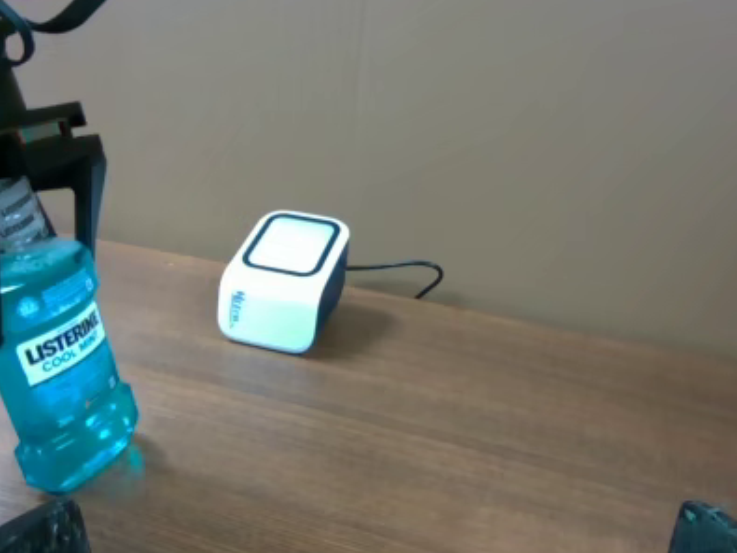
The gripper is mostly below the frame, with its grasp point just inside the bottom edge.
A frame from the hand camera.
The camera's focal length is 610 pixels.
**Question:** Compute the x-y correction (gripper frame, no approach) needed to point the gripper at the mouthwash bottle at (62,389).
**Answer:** left 0.171 meters; down 0.104 meters

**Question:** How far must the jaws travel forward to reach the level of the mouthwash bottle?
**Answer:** about 0.203 meters

